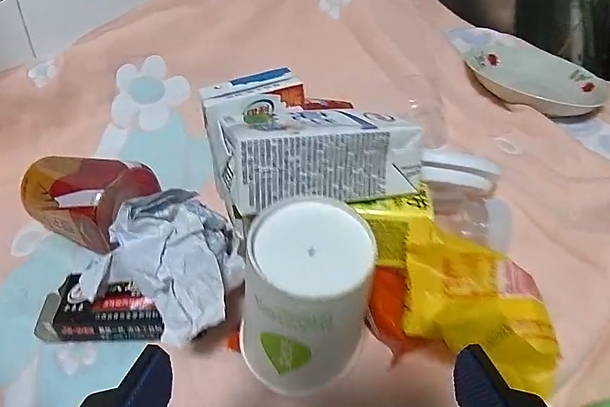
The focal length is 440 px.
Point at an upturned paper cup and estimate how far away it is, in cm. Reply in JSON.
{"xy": [308, 293], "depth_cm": 16.3}
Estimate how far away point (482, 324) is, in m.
0.17
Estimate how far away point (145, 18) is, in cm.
46.7
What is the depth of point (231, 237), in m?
0.27
